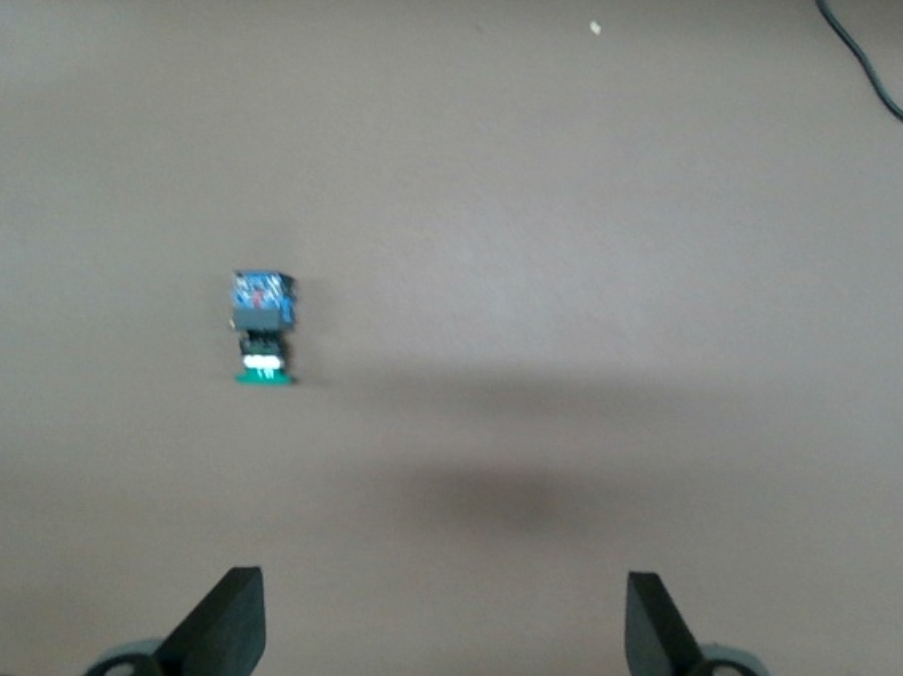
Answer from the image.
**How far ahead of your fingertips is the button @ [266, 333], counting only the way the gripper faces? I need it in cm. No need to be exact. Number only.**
28

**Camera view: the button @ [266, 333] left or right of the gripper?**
left

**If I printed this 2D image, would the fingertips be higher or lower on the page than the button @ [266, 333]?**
lower

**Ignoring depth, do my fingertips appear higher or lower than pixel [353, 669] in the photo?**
higher

